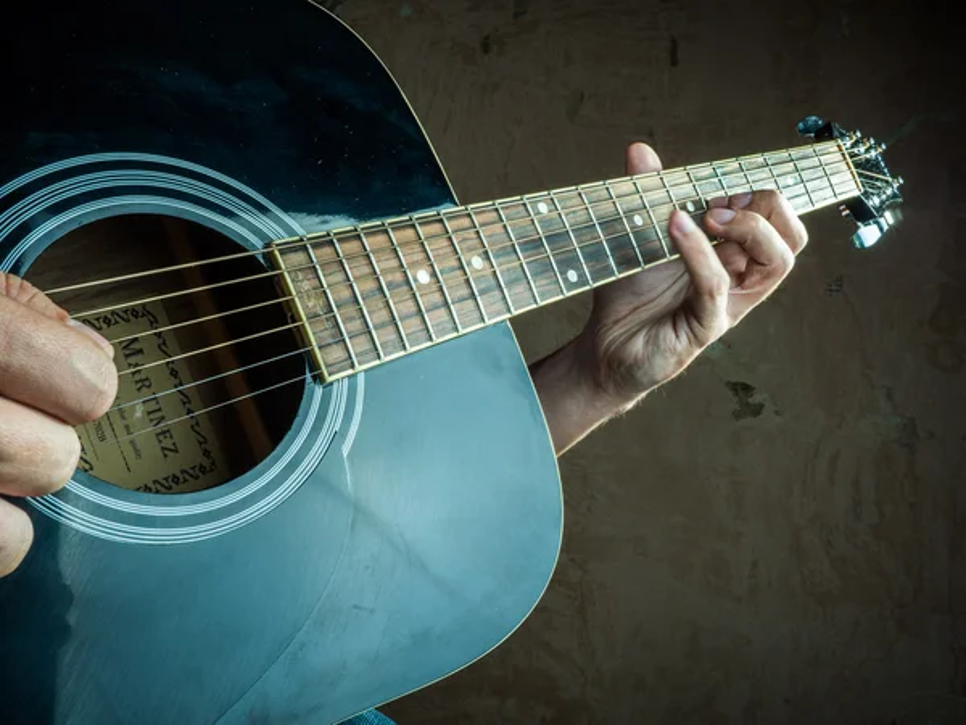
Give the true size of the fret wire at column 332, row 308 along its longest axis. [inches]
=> 2.2
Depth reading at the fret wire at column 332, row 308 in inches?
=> 22.9
